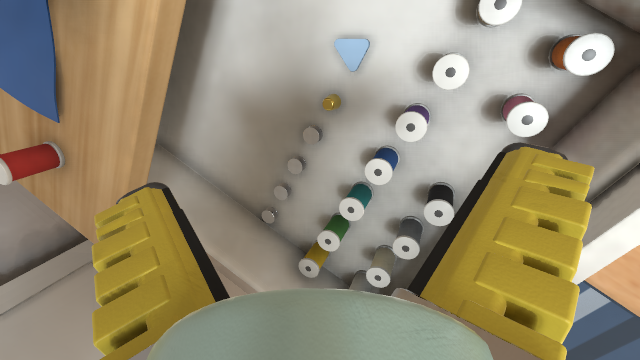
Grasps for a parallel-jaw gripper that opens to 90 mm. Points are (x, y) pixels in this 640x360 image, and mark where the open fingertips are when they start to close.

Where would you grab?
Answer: [[273, 178], [293, 201]]

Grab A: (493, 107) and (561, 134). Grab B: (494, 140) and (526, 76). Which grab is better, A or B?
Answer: B

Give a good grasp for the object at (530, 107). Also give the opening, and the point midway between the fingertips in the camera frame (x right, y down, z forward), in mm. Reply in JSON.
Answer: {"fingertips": [[493, 130], [551, 92]], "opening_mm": 50, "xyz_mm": [174, -58, 272]}

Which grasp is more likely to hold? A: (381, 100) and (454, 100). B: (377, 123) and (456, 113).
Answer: B

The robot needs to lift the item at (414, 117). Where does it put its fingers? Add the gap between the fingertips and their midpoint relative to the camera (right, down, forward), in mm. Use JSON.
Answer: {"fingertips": [[392, 107], [438, 132]], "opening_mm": 50, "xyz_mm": [93, -59, 308]}

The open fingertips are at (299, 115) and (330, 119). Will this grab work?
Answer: No

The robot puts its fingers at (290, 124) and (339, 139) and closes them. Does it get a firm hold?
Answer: Yes

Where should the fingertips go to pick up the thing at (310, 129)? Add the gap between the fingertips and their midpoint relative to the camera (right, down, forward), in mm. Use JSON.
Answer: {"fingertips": [[299, 131], [329, 136]], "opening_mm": 39, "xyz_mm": [-7, -55, 373]}

